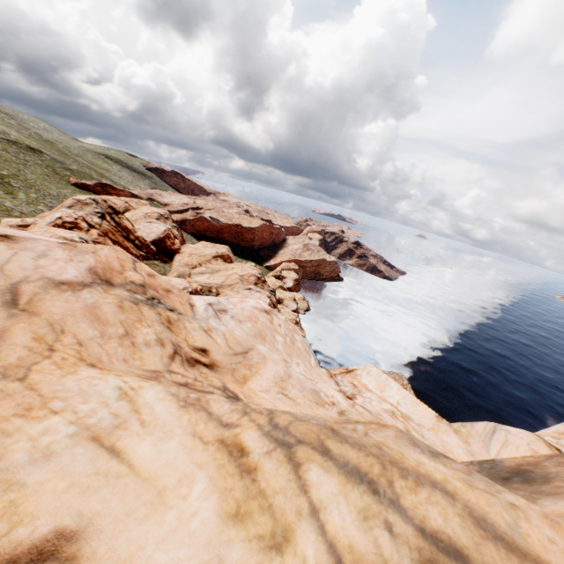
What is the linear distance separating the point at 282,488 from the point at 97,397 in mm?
3701

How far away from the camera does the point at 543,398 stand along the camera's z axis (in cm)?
5559

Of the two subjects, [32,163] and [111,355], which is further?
[32,163]

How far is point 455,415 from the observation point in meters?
43.8

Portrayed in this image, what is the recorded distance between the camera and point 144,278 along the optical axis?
10.1 meters

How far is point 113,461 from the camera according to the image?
4281mm

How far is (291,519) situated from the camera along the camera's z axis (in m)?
3.97

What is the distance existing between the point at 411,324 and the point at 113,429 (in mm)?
78304

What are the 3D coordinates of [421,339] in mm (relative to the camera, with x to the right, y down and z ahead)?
(32938, 13612, 66500)

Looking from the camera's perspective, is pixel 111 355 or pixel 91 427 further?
pixel 111 355

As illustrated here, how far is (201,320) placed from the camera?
10883 millimetres

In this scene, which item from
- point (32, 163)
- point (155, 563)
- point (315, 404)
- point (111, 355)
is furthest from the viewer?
point (32, 163)

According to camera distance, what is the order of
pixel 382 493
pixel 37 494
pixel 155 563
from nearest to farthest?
pixel 155 563, pixel 37 494, pixel 382 493

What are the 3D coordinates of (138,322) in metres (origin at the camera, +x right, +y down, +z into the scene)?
(-4.16, 1.16, 8.19)

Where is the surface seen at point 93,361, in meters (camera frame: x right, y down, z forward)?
(-4.18, 1.77, 6.26)

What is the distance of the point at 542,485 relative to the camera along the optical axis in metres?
5.24

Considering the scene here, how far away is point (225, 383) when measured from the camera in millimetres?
7914

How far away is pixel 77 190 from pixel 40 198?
14.4 m

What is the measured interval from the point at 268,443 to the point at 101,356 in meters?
4.29

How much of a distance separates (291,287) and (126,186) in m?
54.9

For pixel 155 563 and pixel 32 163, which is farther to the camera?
pixel 32 163

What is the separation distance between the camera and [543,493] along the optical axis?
499 cm

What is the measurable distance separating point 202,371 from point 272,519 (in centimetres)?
492
